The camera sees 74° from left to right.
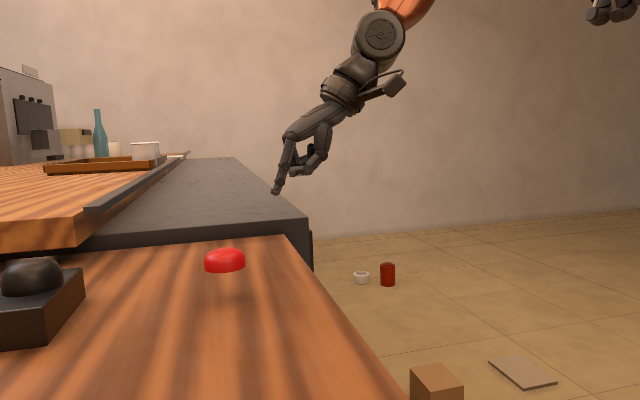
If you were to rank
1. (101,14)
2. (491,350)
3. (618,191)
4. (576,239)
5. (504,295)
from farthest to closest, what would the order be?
(618,191)
(576,239)
(101,14)
(504,295)
(491,350)

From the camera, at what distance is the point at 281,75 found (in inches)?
149.20

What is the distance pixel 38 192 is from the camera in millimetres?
987

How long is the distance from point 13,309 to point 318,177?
3.638 meters

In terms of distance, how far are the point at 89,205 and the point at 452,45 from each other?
13.672ft

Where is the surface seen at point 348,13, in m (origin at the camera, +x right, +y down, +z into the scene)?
(0.260, -1.703, 3.860)

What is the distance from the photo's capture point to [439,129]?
167.23 inches

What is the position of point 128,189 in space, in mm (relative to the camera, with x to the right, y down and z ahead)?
(-394, -22, 870)

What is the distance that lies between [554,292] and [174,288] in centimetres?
264.9

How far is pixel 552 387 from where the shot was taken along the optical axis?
1.651m

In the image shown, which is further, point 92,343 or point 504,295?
point 504,295

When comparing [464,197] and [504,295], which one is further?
[464,197]

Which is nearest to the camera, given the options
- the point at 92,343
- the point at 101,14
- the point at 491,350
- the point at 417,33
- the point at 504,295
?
the point at 92,343

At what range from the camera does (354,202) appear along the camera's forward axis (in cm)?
413.2

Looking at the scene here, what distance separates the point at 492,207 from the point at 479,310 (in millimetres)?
2418

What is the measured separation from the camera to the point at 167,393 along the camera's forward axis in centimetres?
32.1

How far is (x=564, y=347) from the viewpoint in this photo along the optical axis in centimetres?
194.5

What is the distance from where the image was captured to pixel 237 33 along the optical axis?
3.648 metres

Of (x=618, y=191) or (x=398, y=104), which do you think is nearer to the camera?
(x=398, y=104)

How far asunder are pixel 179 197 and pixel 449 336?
153.4 centimetres

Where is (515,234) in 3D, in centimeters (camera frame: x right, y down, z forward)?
(186.0, 32.8, 402.2)

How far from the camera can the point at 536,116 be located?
450.6 centimetres

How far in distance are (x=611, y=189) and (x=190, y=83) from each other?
4742 mm
